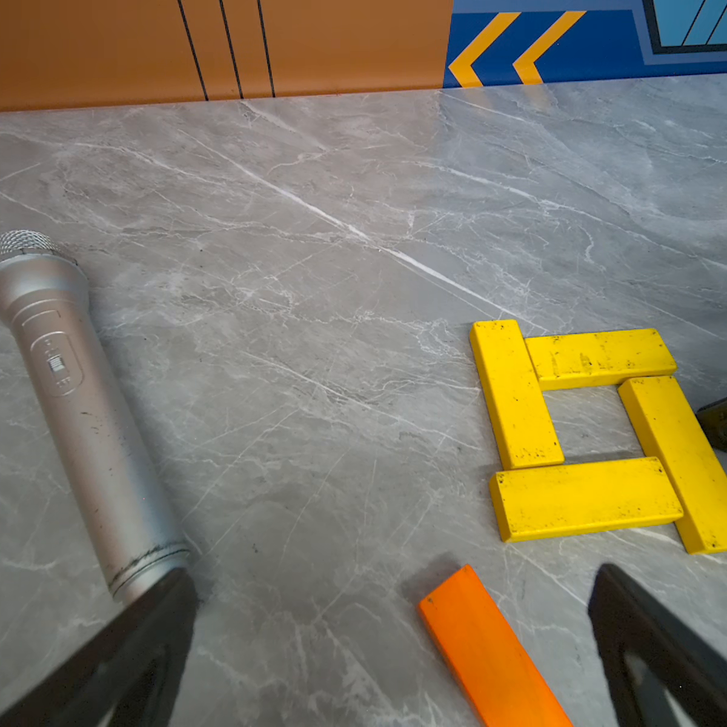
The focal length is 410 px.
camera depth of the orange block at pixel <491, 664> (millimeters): 167
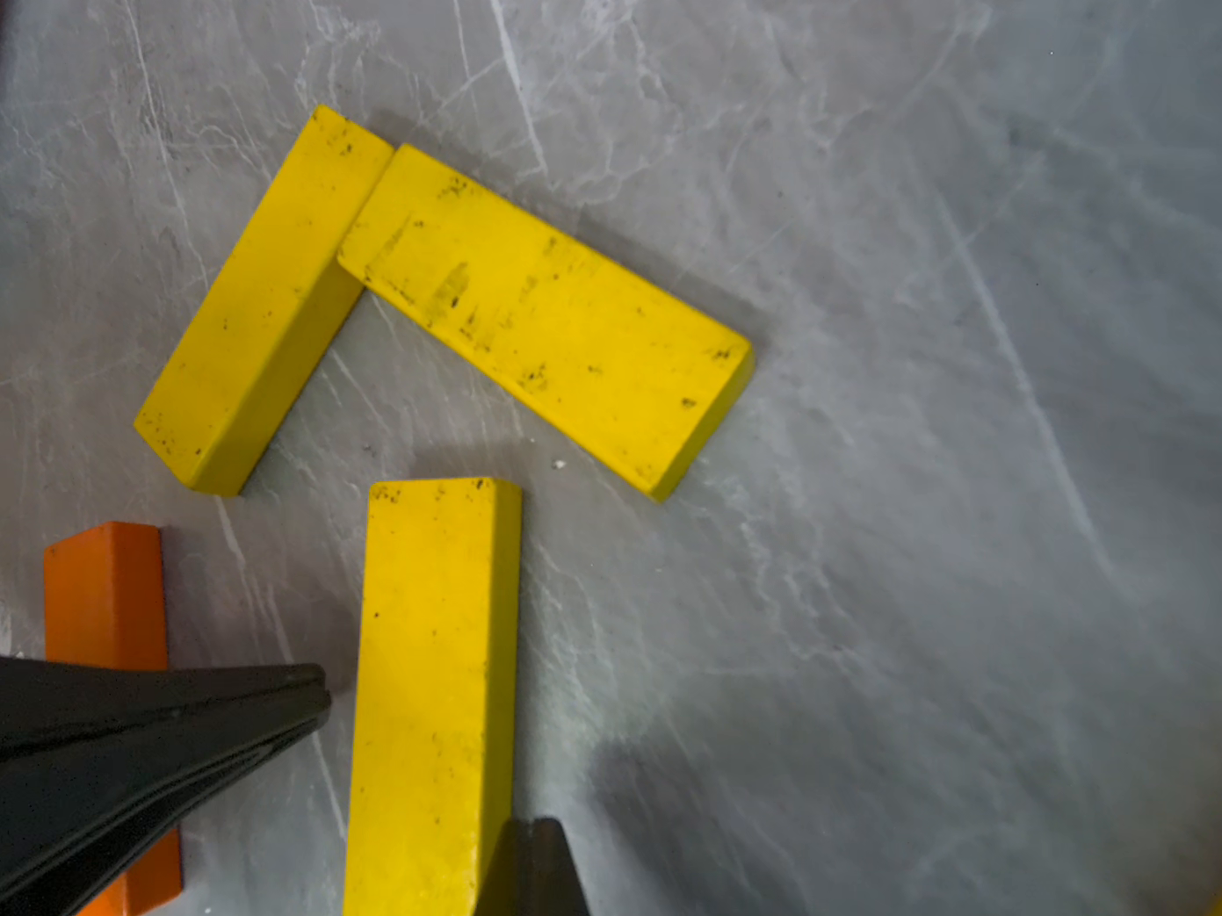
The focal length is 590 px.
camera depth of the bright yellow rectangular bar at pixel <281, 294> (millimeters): 140
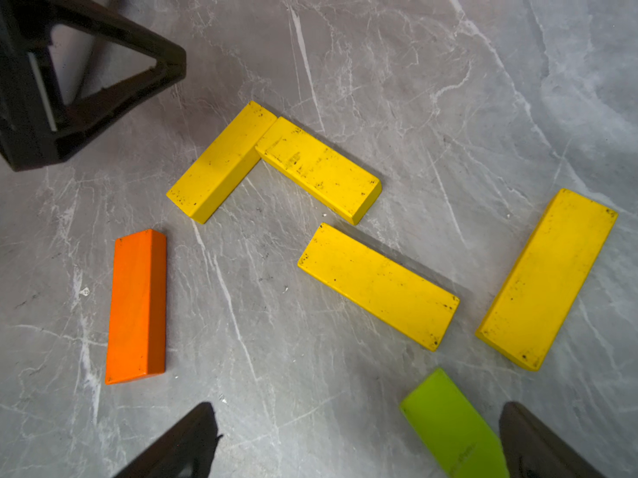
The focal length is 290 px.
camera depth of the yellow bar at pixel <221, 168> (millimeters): 203
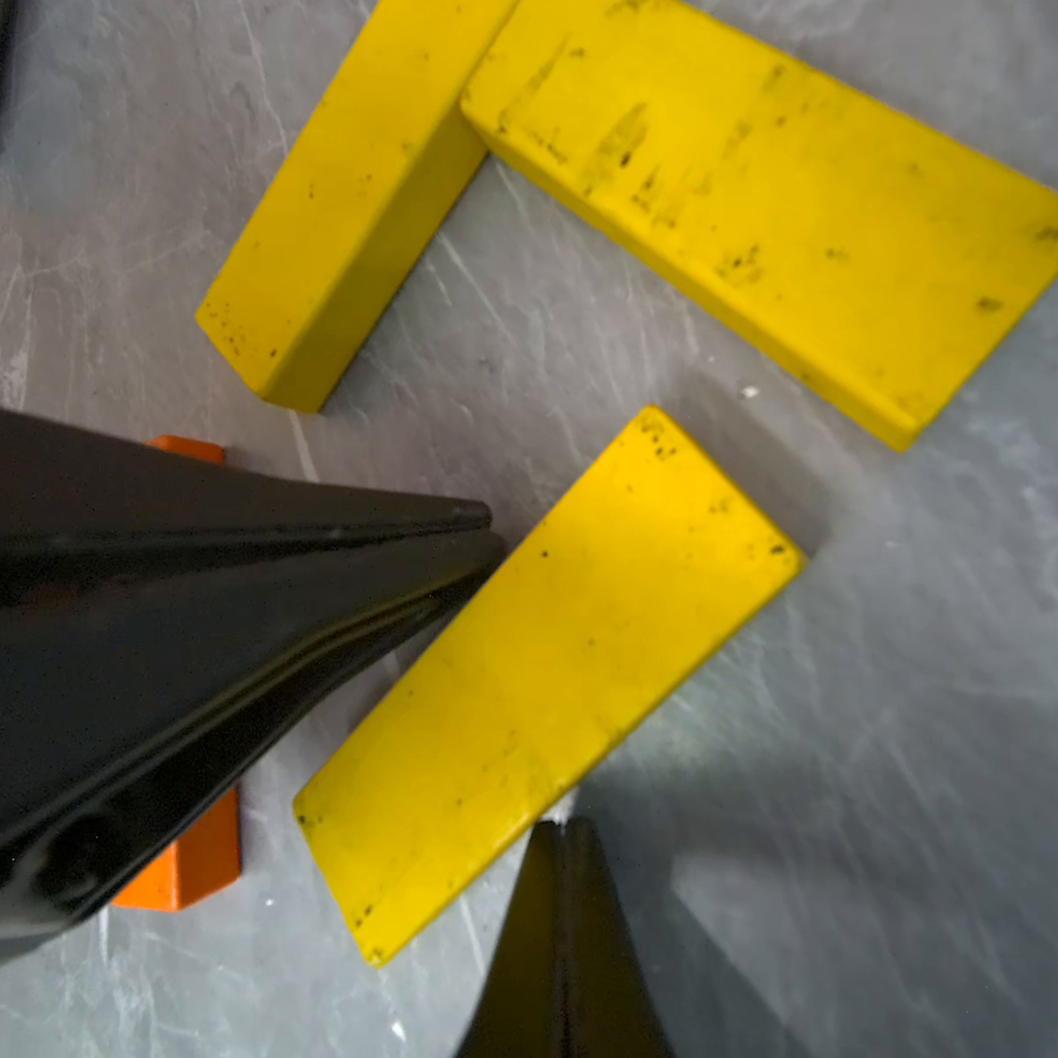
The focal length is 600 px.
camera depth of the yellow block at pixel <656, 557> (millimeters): 83
